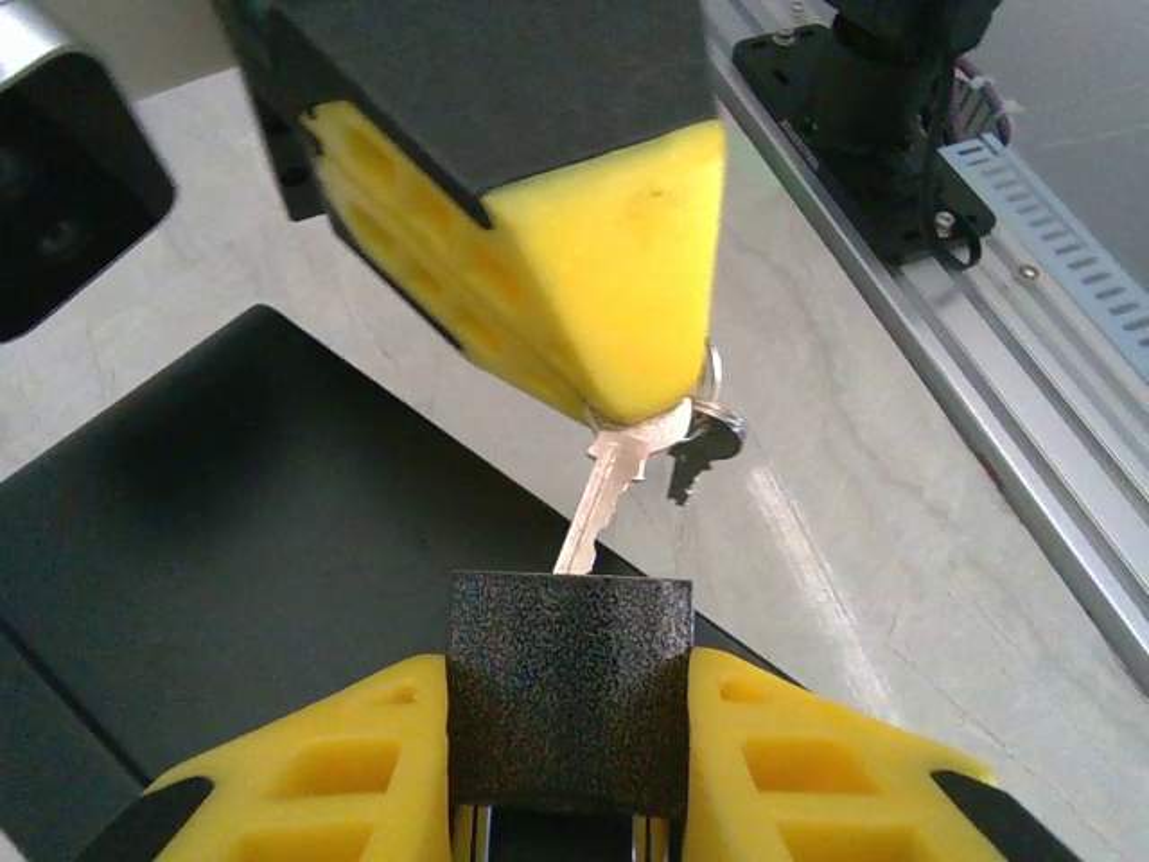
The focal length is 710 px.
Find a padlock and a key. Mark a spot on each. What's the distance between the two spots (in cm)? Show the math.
Padlock: pixel (568, 692), depth ≈ 8.5 cm
Key: pixel (605, 482), depth ≈ 9.9 cm
Difference in the image plane ≈ 2.5 cm
Depth difference = 9.9 - 8.5 = 1.4 cm
Straight-line distance = √(difference in the image plane² + depth difference²) = √(2.5² + 1.4²) = 2.9 cm
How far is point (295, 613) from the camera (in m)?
0.117
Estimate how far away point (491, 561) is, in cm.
12.3
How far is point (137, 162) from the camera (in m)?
0.115
